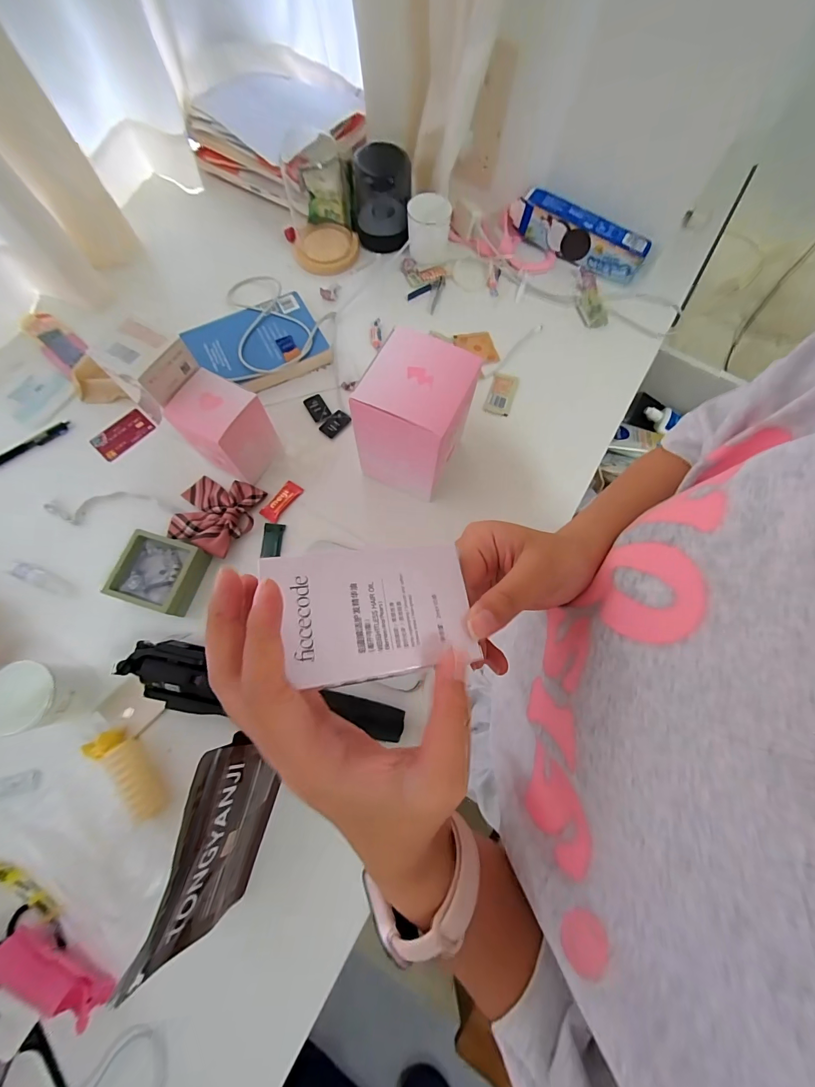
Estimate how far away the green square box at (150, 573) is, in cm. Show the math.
Edges: (118, 559), (199, 587)
True span ≈ 11.3 cm
Apparent span = √((199 - 118)² + (587 - 559)²) = 86 px
Focal length ≈ 380 px
Distance from the camera = focal length × true span / apparent span = 380 × 11.3 / 86 = 49.9 cm
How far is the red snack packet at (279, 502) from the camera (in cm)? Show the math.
Edges: (297, 484), (265, 520)
True span ≈ 7.1 cm
Apparent span = √((297 - 265)² + (520 - 484)²) = 48 px
Distance from the camera = focal length × true span / apparent span = 380 × 7.1 / 48 = 56.2 cm
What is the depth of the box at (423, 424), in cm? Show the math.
Edges: (438, 338), (377, 481)
True span ≈ 20.5 cm
Apparent span = √((438 - 377)² + (481 - 338)²) = 155 px
Distance from the camera = focal length × true span / apparent span = 380 × 20.5 / 155 = 50.3 cm
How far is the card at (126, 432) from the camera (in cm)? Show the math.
Edges: (98, 453), (147, 417)
True span ≈ 9.3 cm
Apparent span = √((147 - 98)² + (453 - 417)²) = 61 px
Distance from the camera = focal length × true span / apparent span = 380 × 9.3 / 61 = 57.9 cm
